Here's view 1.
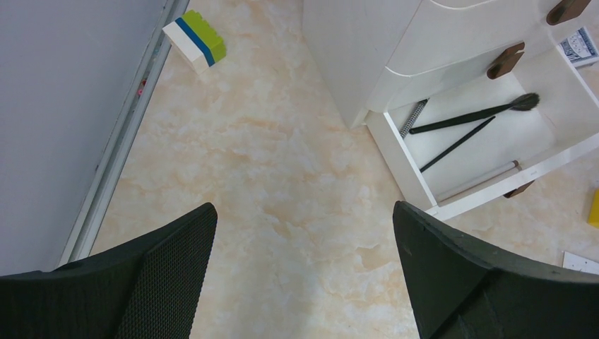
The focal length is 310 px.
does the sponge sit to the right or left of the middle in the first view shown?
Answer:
Left.
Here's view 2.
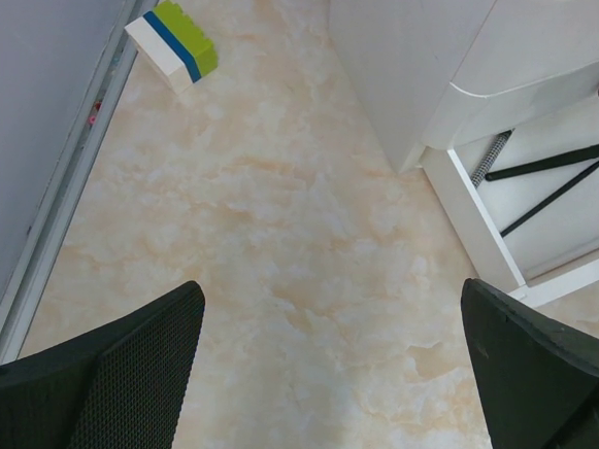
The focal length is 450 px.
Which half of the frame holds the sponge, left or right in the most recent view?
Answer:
Left.
